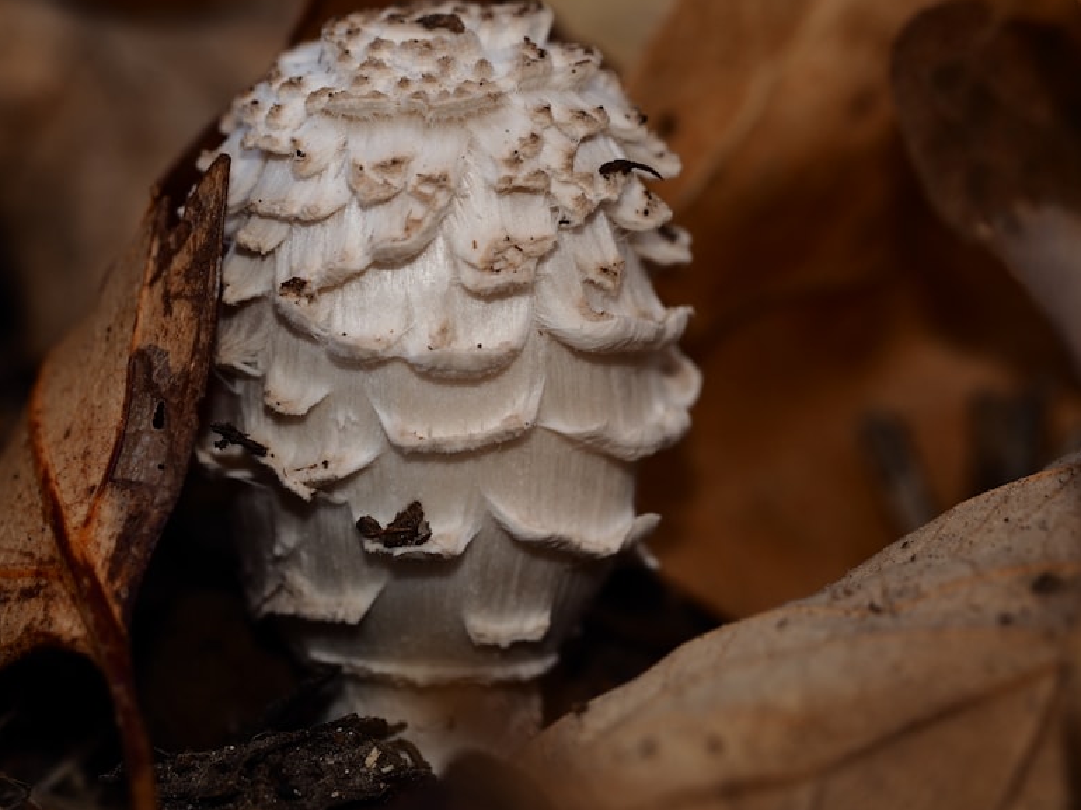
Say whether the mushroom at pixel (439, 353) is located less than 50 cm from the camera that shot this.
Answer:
Yes.
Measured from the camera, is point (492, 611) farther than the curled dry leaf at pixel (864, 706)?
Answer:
Yes.
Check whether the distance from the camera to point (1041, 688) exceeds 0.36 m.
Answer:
No.
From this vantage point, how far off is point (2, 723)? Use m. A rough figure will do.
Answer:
0.22 m.
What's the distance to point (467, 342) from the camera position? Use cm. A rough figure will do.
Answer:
20 cm.
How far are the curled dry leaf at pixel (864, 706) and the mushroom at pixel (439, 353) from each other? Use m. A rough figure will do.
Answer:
0.05 m.
